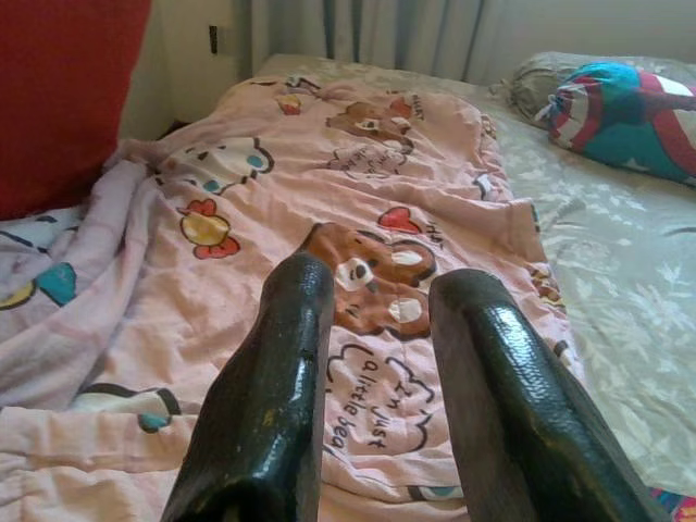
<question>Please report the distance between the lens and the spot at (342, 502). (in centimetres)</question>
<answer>Roughly 34.9 centimetres</answer>
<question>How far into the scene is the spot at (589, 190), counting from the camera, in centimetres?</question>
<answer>Roughly 89.6 centimetres</answer>
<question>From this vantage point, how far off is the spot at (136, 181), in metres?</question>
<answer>Roughly 0.660 metres</answer>
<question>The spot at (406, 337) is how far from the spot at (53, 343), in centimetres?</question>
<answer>Roughly 34.4 centimetres</answer>
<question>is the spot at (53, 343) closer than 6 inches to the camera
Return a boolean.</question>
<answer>False</answer>
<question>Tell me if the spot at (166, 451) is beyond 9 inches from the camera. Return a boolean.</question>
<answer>True</answer>
